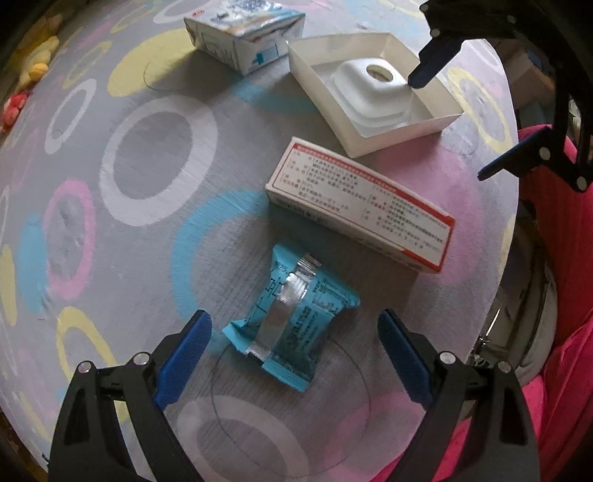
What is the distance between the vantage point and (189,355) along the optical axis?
8.4 centimetres

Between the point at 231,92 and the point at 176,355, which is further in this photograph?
the point at 231,92

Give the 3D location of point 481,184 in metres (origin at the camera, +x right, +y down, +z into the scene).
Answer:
(0.152, -0.053, 0.132)

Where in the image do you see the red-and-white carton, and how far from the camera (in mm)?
(360, 208), 102 mm

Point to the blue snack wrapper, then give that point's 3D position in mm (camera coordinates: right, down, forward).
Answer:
(293, 326), at (0, 36, 100)

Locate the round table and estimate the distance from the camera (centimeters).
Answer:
(122, 260), 12.1 centimeters

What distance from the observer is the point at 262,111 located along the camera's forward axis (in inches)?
5.20

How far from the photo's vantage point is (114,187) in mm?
125

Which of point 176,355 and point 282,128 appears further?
point 282,128

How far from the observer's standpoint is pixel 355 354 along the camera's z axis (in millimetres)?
118

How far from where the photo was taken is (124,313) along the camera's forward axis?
118mm

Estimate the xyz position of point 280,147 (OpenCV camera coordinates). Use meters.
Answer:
(-0.008, -0.062, 0.130)

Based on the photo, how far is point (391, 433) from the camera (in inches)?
4.52

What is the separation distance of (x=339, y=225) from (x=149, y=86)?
202 millimetres

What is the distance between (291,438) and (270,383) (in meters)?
0.047

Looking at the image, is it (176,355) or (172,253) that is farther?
(172,253)

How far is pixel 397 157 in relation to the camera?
130mm

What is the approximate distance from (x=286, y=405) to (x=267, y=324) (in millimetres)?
60

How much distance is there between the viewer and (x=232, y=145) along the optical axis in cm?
13.0

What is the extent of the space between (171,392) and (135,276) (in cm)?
9.0
